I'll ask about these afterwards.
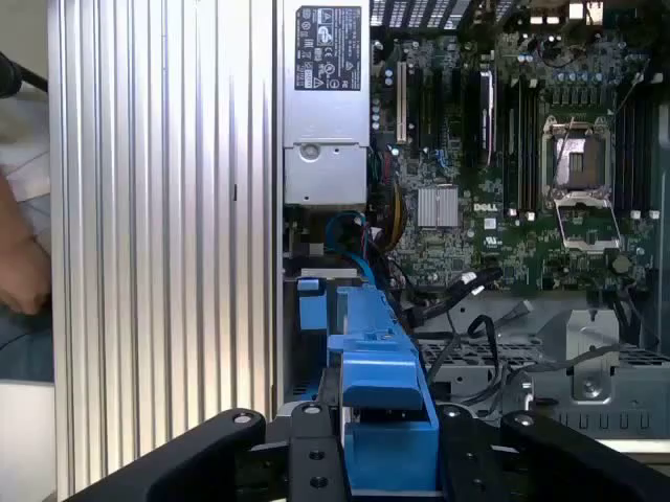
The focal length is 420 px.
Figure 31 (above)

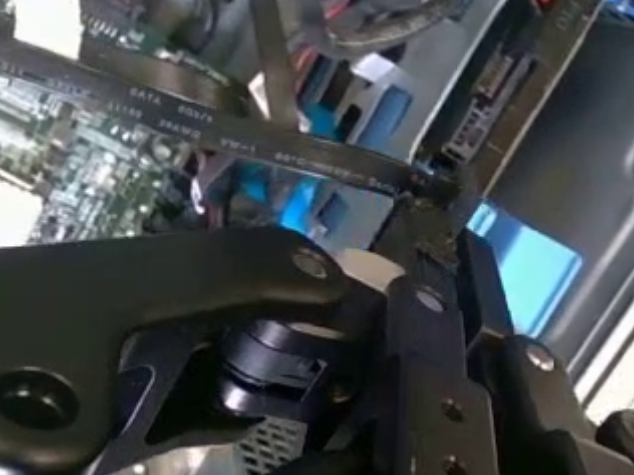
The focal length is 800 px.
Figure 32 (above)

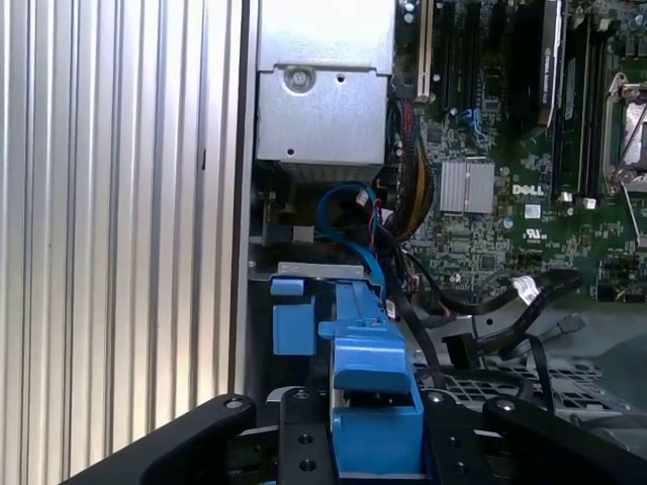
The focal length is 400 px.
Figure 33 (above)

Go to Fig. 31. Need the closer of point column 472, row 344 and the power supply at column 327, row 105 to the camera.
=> The power supply at column 327, row 105
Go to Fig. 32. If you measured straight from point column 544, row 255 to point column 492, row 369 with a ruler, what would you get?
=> Approximately 8.6 centimetres
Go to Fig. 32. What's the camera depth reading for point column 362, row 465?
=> Approximately 8.7 centimetres
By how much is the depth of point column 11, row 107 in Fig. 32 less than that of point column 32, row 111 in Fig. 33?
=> 7.8 centimetres
